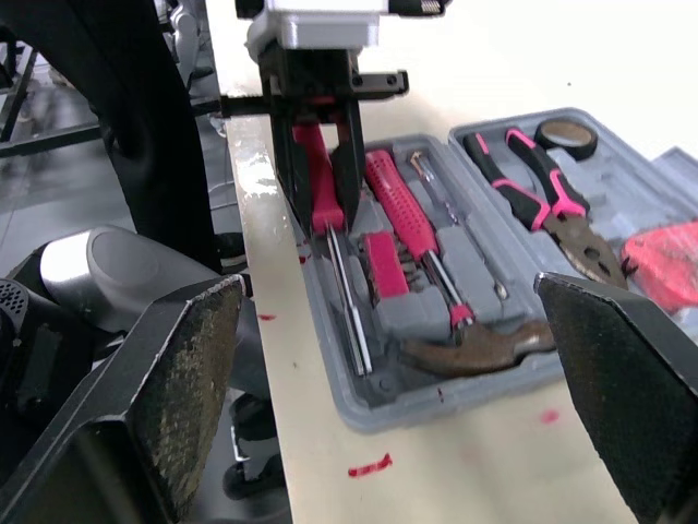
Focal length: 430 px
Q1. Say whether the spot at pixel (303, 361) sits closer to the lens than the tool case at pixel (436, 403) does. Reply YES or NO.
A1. NO

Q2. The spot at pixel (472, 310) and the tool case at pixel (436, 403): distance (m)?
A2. 0.056 m

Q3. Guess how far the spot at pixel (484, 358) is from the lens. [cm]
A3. 19.6 cm

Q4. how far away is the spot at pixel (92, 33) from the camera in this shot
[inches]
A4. 25.1 in

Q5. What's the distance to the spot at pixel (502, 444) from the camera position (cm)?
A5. 18.5 cm

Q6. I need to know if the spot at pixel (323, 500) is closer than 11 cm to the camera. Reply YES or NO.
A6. NO

